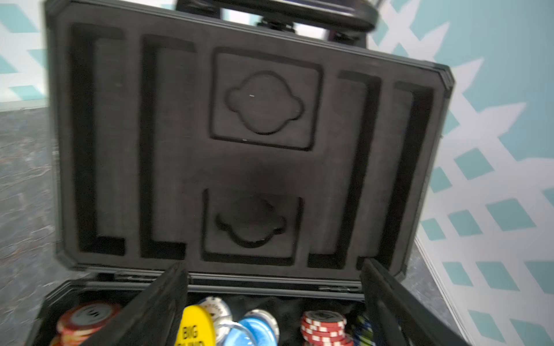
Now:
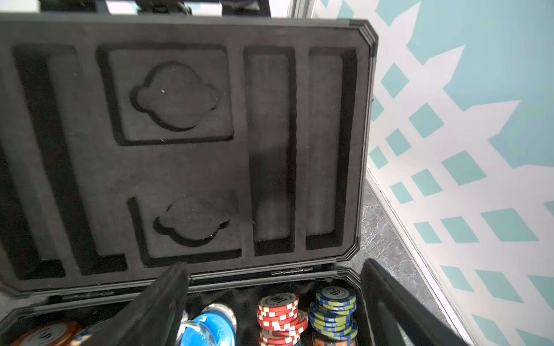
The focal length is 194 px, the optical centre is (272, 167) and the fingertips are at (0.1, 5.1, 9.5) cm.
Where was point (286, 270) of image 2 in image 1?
[333, 287]
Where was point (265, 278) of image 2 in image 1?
[309, 291]
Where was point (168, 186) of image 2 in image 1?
[241, 184]
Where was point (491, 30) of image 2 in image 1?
out of view
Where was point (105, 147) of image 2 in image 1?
[197, 137]
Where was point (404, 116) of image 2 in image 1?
[450, 156]
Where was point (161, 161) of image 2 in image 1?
[243, 159]
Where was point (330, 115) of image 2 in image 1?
[395, 144]
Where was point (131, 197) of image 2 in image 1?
[206, 188]
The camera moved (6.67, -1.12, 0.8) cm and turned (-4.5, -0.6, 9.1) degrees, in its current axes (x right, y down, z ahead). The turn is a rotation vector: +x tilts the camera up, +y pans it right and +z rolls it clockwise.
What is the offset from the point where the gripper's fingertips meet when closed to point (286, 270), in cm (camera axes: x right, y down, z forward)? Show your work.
Same point in image 1: (333, 287)
Lens distortion: small
Corrected for the turn = (333, 287) rotated by (4.5, 0.6, -9.1) degrees = (349, 257)
Parallax in x = 349 − 286 = 63 px
Pixels from centre = 349 − 272 = 77 px
Depth = (focal length × move right − pixels from centre × move ahead) / parallax = (194 × 6.67 − 77 × 0.8) / 63 = (1293.98 − 61.6) / 63 = 1232.38 / 63 = 19.6 cm
Right of the camera ≈ 1.4 cm
Down from the camera ≈ 9.7 cm
Offset = (right, down, depth) − fingertips = (1.4, 9.7, 19.6) − (0.1, 5.1, 9.5) = (1.3, 4.6, 10.1) cm
Between the fingers? no
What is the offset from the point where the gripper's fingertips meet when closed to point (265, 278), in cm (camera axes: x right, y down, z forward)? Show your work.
Same point in image 1: (309, 291)
Lens distortion: small
Corrected for the turn = (309, 291) rotated by (4.5, 0.6, -9.1) degrees = (327, 264)
Parallax in x = 327 − 265 = 62 px
Pixels from centre = 327 − 272 = 55 px
Depth = (focal length × move right − pixels from centre × move ahead) / parallax = (194 × 6.67 − 55 × 0.8) / 62 = (1293.98 − 44) / 62 = 1249.98 / 62 = 20.2 cm
Right of the camera ≈ -0.8 cm
Down from the camera ≈ 10.8 cm
Offset = (right, down, depth) − fingertips = (-0.8, 10.8, 20.2) − (0.1, 5.1, 9.5) = (-0.9, 5.7, 10.7) cm
Between the fingers? no
